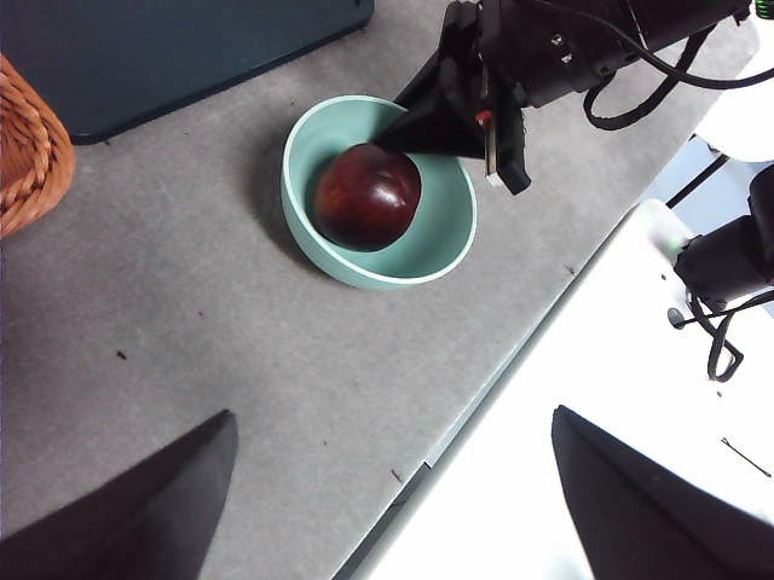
Q: If I want the fingers aimed exactly at the wicker basket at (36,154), how do I shift them without going forward? Measure in inches. Use signs: + is right and up.
A: [-5.9, 1.7]
Q: For this frame, decide whether the end effector is aligned with the bowl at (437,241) to within 0.5 inches. (Y/N)
A: N
